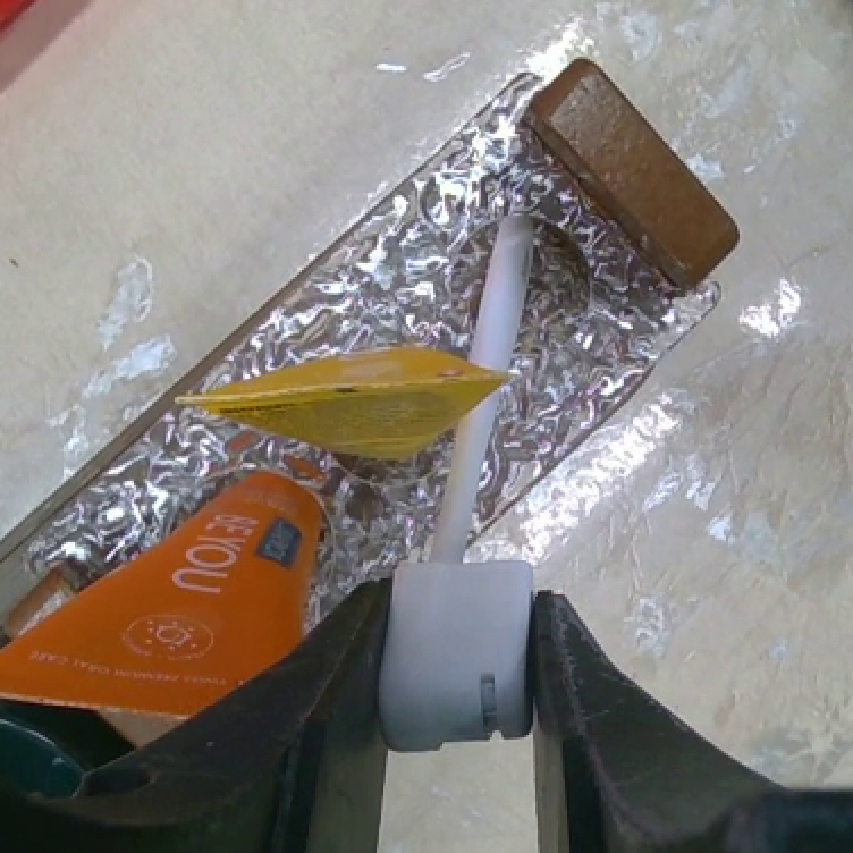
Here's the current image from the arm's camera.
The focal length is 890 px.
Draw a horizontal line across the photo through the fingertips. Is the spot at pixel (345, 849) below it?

yes

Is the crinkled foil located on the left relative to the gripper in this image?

yes

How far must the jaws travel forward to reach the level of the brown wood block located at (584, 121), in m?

roughly 0.115 m

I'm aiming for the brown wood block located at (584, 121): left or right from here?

right

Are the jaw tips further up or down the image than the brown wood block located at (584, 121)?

down

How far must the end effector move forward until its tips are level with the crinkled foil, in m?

roughly 0.095 m

